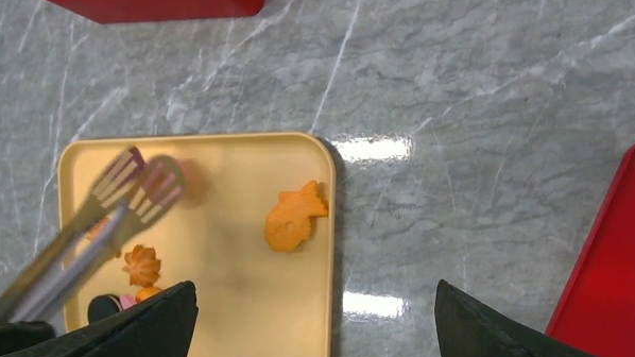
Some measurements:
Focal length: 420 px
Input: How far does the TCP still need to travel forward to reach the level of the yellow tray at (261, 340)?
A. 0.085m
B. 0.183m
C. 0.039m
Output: A.
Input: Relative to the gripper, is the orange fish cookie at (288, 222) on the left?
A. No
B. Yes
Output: B.
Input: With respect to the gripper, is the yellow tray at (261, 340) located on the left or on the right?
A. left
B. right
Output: A.
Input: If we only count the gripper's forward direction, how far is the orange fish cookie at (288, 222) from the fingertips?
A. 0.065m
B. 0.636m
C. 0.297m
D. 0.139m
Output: D.
